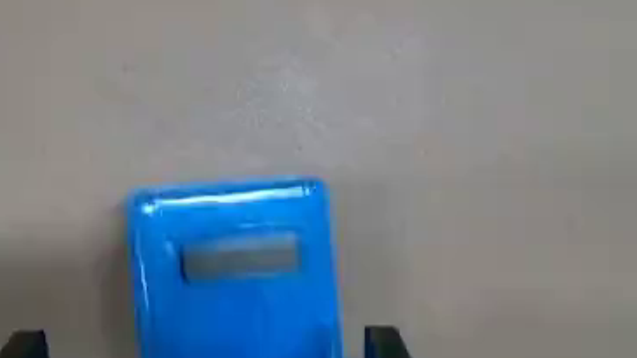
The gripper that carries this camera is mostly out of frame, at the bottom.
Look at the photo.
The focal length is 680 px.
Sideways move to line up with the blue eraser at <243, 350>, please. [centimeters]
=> Right: 0.7 centimeters
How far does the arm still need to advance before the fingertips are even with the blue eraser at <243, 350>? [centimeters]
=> 0.6 centimeters
